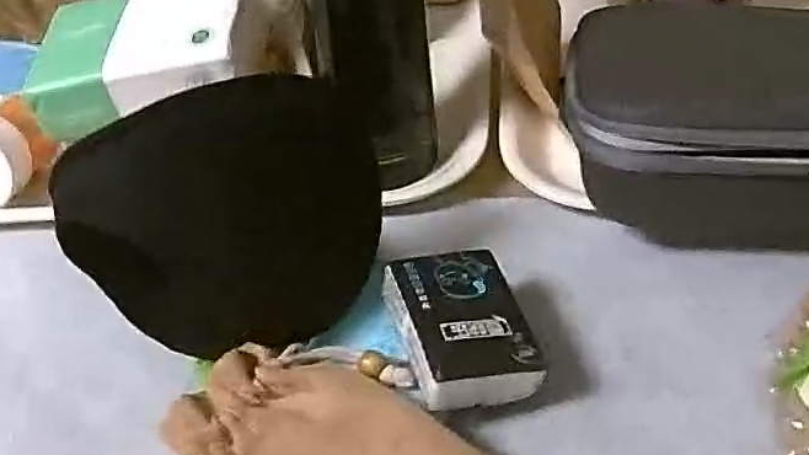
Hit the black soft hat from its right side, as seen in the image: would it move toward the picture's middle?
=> no
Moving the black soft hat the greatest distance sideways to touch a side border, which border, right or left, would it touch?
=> right
